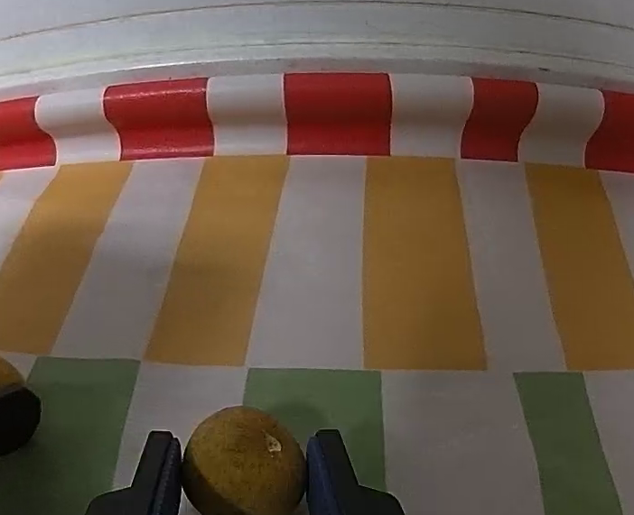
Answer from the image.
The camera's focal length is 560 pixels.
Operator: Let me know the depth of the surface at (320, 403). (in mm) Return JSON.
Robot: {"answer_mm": 149}
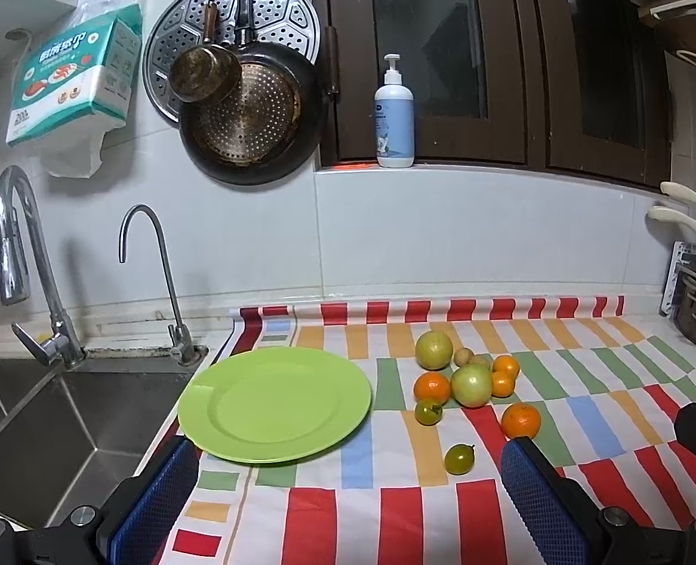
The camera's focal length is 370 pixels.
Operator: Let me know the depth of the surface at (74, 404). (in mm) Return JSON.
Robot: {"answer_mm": 539}
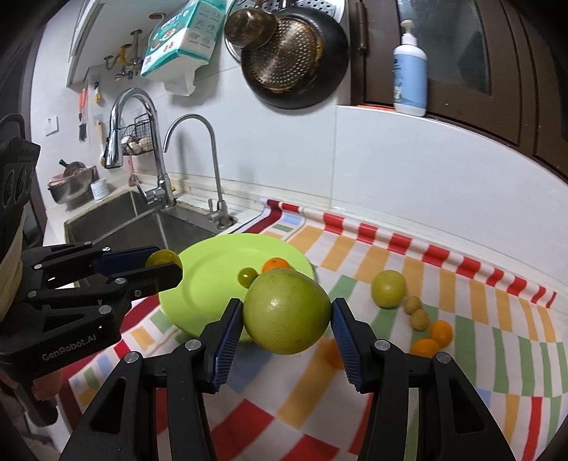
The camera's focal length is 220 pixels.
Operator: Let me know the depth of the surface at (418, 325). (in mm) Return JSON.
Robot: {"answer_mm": 222}
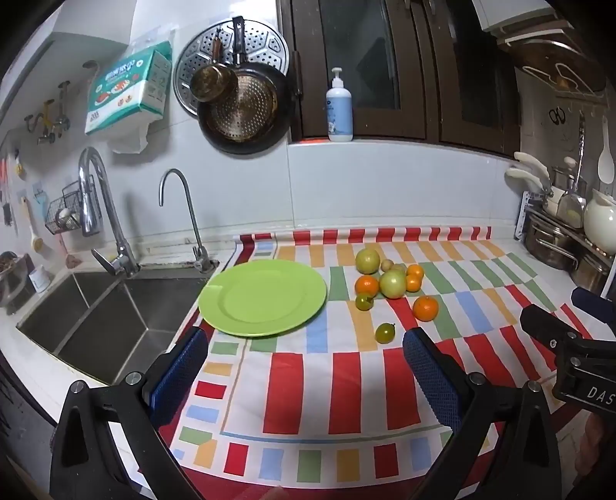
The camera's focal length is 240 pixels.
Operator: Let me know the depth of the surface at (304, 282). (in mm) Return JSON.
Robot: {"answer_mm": 424}
